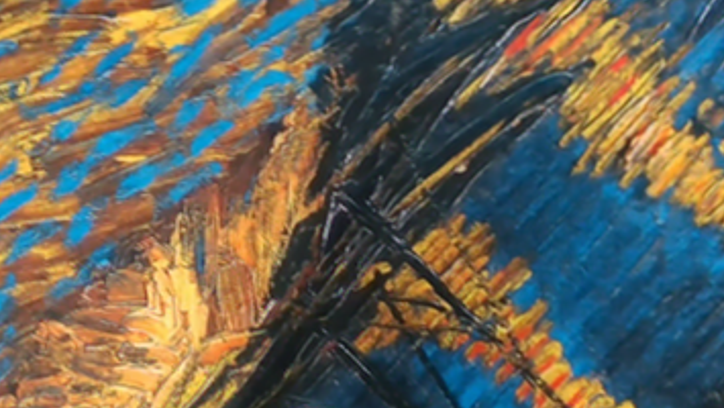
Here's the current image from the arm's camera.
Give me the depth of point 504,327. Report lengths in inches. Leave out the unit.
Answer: 16.9
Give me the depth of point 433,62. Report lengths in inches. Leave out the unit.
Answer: 17.0
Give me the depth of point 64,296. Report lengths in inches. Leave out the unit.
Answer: 16.9
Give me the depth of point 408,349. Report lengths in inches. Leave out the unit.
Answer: 16.9
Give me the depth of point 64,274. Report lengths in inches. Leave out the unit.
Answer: 16.9
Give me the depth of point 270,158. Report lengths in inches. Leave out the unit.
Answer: 16.9
